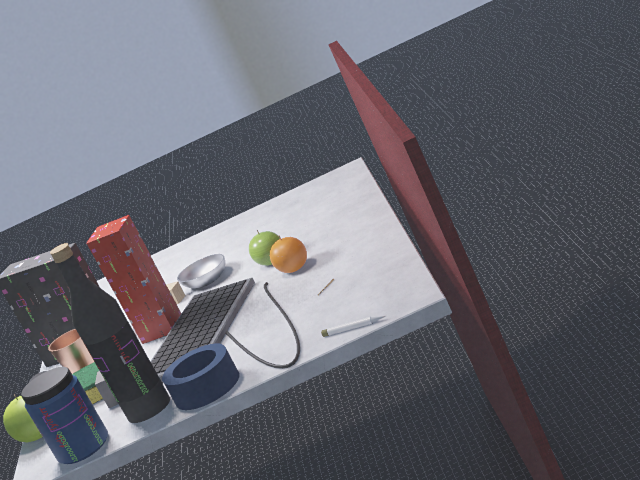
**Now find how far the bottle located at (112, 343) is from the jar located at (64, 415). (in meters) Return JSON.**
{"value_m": 0.13}

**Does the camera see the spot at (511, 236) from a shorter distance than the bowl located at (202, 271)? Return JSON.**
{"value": false}

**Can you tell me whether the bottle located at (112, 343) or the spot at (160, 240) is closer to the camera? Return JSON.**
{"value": "bottle located at (112, 343)"}

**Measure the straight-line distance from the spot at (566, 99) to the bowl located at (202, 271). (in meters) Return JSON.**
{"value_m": 2.48}

